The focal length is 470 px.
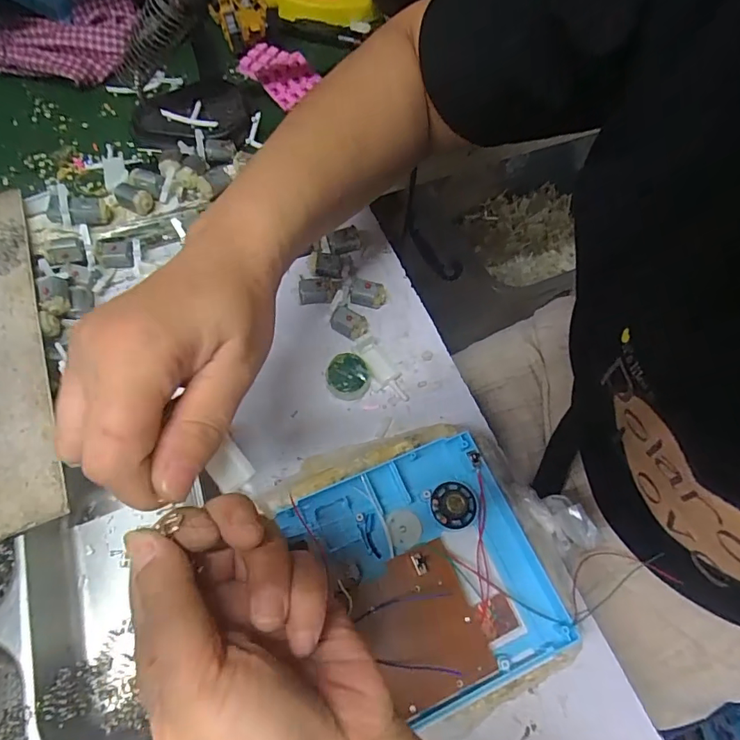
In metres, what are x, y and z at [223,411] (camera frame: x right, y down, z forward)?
(-0.057, 0.016, 0.176)

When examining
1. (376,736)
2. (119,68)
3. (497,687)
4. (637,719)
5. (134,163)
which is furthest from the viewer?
(119,68)

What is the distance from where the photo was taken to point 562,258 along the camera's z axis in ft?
3.40

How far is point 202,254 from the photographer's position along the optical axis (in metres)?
0.20

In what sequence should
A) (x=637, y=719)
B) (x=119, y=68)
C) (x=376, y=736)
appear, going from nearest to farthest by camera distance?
(x=376, y=736)
(x=637, y=719)
(x=119, y=68)

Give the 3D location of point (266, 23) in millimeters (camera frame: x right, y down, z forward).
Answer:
(-114, -380, 512)

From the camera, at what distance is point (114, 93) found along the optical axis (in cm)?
47.4

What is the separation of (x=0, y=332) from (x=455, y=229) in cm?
90.6

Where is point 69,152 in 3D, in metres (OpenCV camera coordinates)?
(-0.283, -0.205, 0.428)

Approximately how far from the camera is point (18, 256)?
35.3cm

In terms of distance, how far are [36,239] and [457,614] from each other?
0.43 meters

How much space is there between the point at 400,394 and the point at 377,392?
0.059 feet

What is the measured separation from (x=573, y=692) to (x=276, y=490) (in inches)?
8.73

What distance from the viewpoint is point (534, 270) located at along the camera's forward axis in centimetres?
98.5

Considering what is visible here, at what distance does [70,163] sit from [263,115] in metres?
0.19

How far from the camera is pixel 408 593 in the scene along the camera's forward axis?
0.886ft

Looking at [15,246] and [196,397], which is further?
[15,246]

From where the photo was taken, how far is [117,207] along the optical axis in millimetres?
396

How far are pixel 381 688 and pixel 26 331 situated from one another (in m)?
0.32

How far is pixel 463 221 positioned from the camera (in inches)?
41.52

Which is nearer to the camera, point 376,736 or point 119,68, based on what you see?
point 376,736

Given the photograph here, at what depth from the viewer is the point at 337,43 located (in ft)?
1.80
